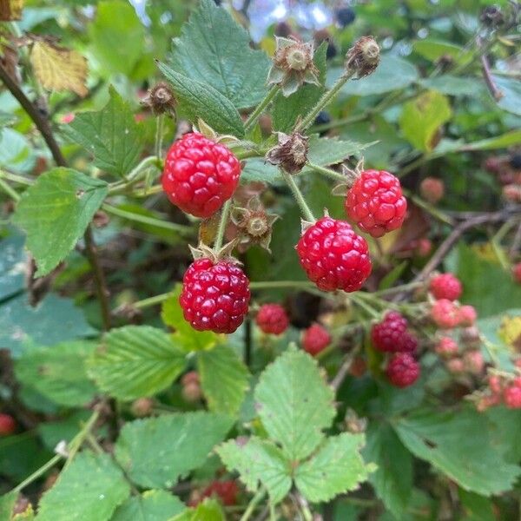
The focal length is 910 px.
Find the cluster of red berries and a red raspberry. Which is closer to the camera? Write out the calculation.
Cluster of red berries: pixel (398, 348), depth ≈ 27.7 cm
Red raspberry: pixel (200, 174), depth ≈ 19.0 cm
Depths: 19.0 < 27.7
Answer: red raspberry
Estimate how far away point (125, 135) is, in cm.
23.9
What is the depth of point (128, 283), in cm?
38.8
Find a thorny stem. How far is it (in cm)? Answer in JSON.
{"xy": [323, 102], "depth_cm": 20.2}
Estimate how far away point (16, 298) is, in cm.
31.3
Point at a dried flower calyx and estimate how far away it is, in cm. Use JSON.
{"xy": [293, 65], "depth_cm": 20.0}
